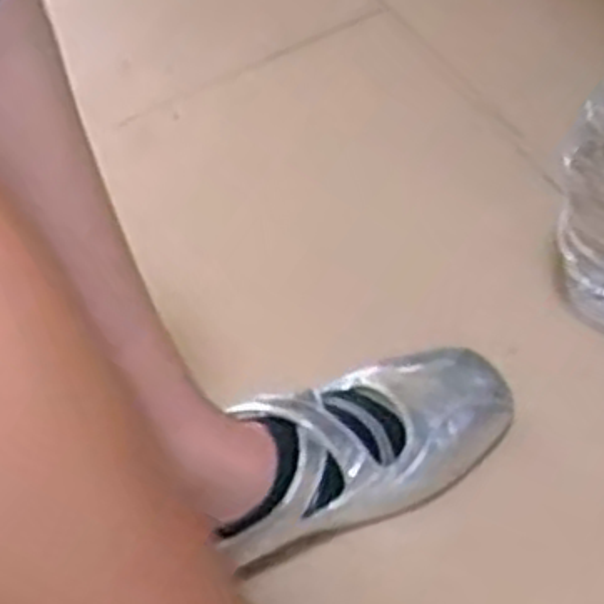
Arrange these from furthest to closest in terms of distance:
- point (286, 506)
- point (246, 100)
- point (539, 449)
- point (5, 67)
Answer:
point (246, 100)
point (539, 449)
point (286, 506)
point (5, 67)

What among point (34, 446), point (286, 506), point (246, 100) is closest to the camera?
point (34, 446)

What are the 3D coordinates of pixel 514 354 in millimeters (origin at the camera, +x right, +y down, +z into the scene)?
(141, 35, 694)

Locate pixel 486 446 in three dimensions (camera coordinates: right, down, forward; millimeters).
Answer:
(108, 84, 609)

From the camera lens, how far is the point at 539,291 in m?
0.707

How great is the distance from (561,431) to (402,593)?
0.149 m

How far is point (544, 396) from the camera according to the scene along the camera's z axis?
0.664 m

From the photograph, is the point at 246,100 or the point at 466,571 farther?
the point at 246,100

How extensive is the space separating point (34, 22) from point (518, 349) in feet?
1.374

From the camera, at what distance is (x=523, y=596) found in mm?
564

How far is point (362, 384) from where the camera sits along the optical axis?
0.613m

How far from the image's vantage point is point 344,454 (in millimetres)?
553

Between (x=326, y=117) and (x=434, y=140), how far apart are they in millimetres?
90

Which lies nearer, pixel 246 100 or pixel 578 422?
pixel 578 422

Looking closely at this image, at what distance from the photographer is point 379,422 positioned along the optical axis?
580mm

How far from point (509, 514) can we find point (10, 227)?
40.7 centimetres

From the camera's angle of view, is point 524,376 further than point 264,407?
Yes

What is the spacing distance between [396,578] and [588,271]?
0.765 ft

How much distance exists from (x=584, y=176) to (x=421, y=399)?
0.610 feet

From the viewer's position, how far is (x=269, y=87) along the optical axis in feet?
2.982

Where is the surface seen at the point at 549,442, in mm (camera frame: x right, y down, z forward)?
(151, 86, 632)

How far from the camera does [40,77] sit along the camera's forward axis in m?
0.378

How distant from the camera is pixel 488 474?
2.035 feet
